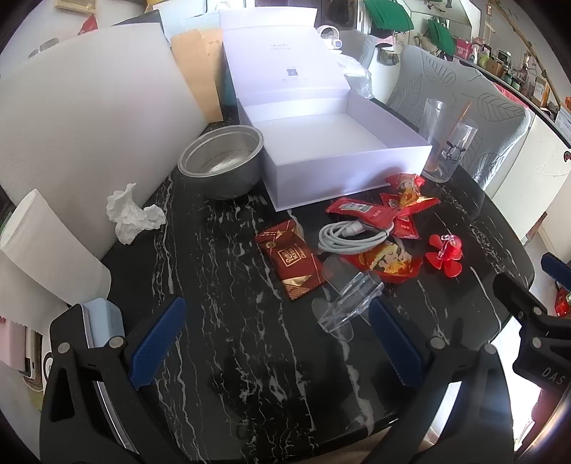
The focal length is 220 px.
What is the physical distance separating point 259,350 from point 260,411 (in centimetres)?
5.1

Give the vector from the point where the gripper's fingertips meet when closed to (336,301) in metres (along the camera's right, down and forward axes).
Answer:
(0.045, 0.021, 0.028)

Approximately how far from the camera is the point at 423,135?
24.2 cm

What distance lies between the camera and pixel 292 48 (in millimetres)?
341

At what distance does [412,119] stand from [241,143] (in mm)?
541

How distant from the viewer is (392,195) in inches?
9.63

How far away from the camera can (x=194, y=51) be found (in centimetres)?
26.4

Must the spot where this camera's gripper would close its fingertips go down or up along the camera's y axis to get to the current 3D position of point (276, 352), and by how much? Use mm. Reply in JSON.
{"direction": "down", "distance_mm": 60}

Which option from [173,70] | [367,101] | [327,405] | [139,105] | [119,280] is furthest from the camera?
[367,101]

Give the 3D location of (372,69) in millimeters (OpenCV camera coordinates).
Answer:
(940, -1600, 1600)

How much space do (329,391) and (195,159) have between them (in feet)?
0.917

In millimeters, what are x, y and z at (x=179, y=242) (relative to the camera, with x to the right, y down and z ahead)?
(-105, 13, 217)

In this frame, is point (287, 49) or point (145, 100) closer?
point (145, 100)

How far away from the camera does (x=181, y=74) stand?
0.293 meters

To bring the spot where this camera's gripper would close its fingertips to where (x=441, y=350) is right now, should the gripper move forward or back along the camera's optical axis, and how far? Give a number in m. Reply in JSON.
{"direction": "back", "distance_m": 0.076}

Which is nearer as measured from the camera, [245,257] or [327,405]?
[327,405]

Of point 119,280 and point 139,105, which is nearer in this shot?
point 119,280

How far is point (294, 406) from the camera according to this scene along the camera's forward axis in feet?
0.404

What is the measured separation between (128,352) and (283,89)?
408 millimetres

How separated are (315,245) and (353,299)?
0.231ft

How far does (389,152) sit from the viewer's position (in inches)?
8.51

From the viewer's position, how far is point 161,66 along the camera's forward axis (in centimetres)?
24.1

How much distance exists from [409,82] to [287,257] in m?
0.671

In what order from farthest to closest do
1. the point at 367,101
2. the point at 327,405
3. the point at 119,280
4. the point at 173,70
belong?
the point at 367,101, the point at 173,70, the point at 119,280, the point at 327,405

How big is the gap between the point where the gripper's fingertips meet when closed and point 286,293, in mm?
56

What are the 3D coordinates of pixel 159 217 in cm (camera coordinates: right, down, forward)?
(-13.6, -1.3, 22.4)

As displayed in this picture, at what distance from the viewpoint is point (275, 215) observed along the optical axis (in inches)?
9.23
